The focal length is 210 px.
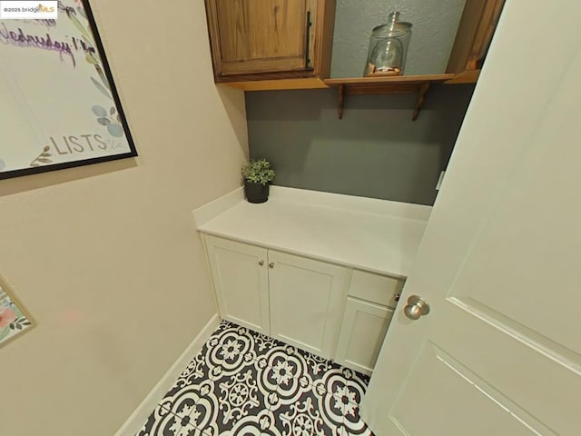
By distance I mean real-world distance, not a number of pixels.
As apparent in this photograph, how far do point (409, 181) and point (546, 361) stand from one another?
934mm

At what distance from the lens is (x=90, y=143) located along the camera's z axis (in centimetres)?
67

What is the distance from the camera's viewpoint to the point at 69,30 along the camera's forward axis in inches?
23.0

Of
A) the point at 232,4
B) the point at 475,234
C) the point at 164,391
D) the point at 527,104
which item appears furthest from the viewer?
the point at 164,391

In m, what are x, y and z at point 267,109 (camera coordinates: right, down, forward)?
(-0.15, -0.70, 1.37)

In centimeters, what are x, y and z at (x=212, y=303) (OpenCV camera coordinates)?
(-52, 58, 143)

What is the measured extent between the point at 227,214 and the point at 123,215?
568 millimetres

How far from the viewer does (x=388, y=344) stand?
2.68 ft

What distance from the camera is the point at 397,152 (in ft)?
3.94

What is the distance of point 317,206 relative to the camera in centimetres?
146

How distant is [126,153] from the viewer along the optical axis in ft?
2.52

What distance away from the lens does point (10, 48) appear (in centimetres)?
50

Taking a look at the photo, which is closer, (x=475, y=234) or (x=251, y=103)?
(x=475, y=234)

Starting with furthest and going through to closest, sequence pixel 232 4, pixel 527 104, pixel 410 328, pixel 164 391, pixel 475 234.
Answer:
pixel 164 391 > pixel 232 4 > pixel 410 328 > pixel 475 234 > pixel 527 104

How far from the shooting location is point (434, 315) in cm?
65

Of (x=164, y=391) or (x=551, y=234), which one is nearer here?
(x=551, y=234)

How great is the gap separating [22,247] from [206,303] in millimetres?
935

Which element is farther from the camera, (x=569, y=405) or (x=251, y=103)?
(x=251, y=103)

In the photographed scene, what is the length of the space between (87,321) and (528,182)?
1.33 meters

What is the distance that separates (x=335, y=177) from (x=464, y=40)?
2.61 ft

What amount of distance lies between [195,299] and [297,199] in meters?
0.91

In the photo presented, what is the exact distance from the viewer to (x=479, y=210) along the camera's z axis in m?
0.49

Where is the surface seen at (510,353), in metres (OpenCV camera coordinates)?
(0.54, 0.33, 0.52)
